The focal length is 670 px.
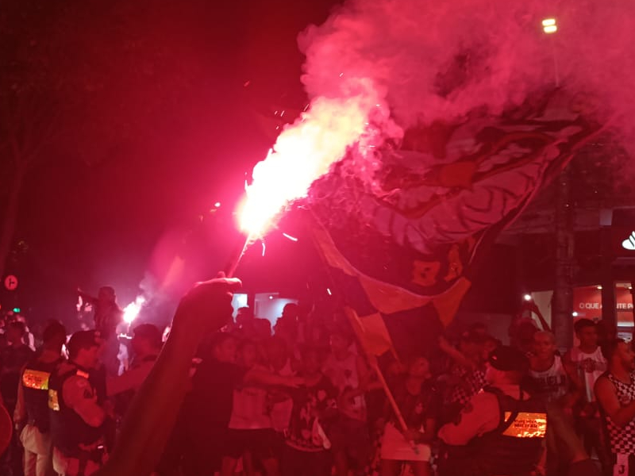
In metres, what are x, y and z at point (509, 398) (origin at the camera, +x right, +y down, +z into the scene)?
(1.42, 1.19, 4.93)

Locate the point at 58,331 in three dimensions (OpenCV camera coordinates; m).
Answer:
(-2.55, 0.92, 6.74)

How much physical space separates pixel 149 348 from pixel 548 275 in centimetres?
1283

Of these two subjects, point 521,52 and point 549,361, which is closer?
point 549,361

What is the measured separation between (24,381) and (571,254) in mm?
9146

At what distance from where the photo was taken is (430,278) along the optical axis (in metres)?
7.02

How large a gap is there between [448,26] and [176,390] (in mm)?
7025

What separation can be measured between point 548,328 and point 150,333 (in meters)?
5.01

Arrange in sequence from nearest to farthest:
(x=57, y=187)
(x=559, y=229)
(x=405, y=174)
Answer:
(x=405, y=174) → (x=559, y=229) → (x=57, y=187)

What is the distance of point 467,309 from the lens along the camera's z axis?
16814 mm

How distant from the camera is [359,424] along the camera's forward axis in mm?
7543

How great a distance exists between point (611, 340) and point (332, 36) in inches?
183

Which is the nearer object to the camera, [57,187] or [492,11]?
[492,11]

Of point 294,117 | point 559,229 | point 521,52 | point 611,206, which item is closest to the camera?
point 294,117

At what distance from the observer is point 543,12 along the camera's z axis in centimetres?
771

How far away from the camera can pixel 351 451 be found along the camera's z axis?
753cm

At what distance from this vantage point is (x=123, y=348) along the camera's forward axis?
1510cm

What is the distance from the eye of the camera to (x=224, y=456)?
23.0 ft

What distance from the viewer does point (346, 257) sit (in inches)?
272

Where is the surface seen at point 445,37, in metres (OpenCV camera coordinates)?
(1.55, -2.42, 8.10)

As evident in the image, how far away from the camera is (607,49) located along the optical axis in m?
7.82

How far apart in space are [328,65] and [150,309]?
17184mm

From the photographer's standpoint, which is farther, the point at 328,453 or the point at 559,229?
the point at 559,229
